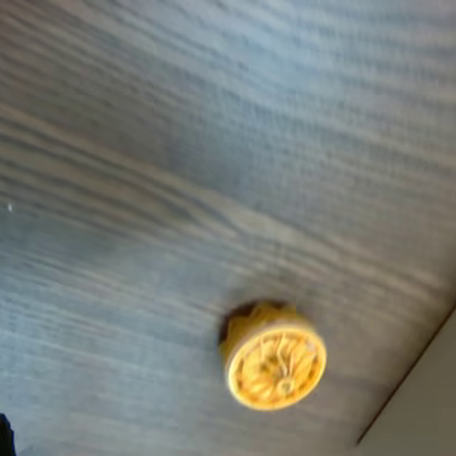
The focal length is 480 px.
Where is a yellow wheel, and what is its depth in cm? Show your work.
Location: (273, 353)
Edges: (263, 302), (284, 405)
Size in pixels = √((284 − 263)² + (405 − 302)²) = 105 px
Actual size ≈ 5.4 cm
Distance from the camera = focal length × actual size / size in pixels = 480 × 5.4 / 105 = 24.7 cm
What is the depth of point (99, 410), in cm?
25.0
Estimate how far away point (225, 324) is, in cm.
24.6
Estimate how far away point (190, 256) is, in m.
0.224
